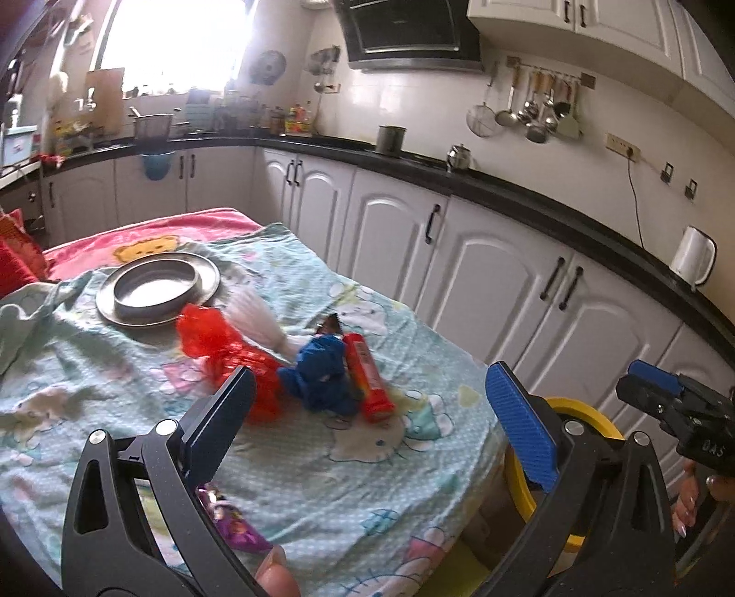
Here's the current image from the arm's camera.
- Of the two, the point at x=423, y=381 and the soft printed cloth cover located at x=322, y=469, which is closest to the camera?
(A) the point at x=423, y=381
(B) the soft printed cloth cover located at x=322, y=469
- (B)
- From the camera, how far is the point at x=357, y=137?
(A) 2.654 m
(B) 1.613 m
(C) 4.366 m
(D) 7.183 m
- (B)
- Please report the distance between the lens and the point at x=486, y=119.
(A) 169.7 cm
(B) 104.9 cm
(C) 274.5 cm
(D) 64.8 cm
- (B)
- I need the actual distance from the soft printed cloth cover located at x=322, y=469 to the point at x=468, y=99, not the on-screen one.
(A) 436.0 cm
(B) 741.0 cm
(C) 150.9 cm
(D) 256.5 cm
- (C)
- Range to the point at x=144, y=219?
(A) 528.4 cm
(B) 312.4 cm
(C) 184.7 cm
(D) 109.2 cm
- (D)
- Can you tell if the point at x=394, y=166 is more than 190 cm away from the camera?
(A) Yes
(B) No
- (B)
